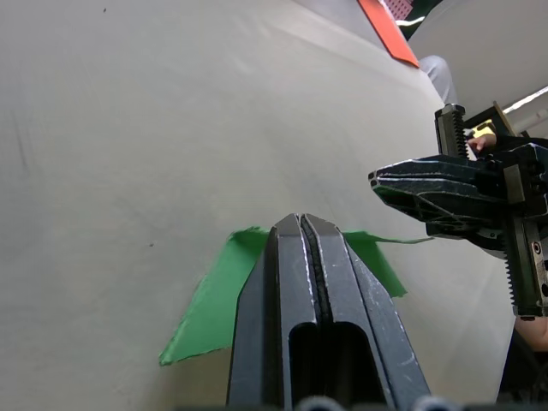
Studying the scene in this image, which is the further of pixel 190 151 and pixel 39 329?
pixel 190 151

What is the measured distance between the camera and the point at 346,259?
0.07 meters

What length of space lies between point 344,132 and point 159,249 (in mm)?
196

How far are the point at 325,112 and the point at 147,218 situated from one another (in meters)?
0.18

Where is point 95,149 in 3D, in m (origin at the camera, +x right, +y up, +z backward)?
(-0.066, 0.021, -0.124)

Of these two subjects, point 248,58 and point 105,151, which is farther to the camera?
point 248,58

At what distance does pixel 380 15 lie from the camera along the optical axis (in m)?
0.58

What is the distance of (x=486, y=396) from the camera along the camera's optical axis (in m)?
0.23

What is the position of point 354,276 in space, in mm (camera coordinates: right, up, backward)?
(16, -14, -69)

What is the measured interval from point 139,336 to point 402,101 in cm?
42.7

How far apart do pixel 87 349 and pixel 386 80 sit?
43.7cm

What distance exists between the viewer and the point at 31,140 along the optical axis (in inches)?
4.33

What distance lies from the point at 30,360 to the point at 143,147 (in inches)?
3.22

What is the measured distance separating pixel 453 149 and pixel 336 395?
201 millimetres

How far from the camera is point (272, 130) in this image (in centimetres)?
20.6

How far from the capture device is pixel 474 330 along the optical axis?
26.6 centimetres

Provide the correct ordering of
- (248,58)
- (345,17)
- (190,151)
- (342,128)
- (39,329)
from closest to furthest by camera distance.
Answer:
(39,329) < (190,151) < (248,58) < (342,128) < (345,17)

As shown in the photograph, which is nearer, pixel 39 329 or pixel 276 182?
pixel 39 329

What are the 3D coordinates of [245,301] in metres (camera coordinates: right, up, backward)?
(-0.006, -0.018, -0.065)

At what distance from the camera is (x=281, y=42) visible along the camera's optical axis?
0.890ft

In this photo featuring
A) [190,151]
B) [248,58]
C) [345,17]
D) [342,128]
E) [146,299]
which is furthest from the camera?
[345,17]

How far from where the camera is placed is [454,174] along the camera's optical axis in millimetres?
172

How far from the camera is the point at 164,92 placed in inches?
6.27
